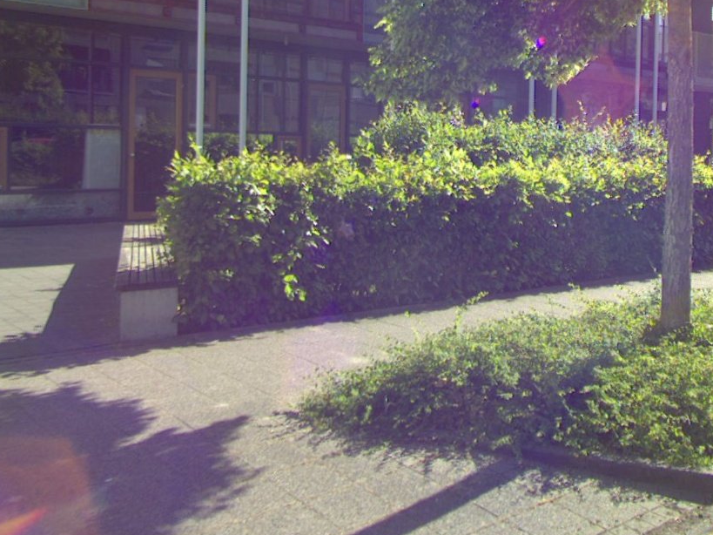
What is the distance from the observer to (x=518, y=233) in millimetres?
8751

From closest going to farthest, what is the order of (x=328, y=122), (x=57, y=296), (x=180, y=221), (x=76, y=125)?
(x=180, y=221), (x=57, y=296), (x=76, y=125), (x=328, y=122)

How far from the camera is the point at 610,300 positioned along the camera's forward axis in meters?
7.99

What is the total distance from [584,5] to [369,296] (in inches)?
120

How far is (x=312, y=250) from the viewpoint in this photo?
7052 millimetres

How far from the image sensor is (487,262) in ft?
27.8

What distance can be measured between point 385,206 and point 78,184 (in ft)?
29.2

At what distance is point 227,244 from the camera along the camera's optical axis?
6586 mm

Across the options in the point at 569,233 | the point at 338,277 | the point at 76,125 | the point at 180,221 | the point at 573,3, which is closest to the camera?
the point at 573,3

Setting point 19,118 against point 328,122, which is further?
point 328,122

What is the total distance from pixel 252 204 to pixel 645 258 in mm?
5420

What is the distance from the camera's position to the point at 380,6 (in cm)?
656

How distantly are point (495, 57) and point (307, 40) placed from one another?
10.6 meters

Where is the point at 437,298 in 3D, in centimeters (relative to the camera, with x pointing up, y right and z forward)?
(-27, 76, 811)

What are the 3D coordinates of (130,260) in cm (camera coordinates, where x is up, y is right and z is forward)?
(7, -186, 729)

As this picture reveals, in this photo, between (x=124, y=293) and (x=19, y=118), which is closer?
(x=124, y=293)

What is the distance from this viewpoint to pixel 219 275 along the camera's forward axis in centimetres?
645

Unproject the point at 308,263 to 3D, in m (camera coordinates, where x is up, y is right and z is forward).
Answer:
(0.04, -0.38, 7.02)

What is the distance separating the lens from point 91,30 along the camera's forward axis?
574 inches

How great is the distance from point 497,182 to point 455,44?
7.99 feet

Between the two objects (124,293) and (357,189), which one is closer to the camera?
(124,293)

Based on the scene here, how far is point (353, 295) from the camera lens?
8.03m

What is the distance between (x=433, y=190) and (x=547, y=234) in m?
1.63
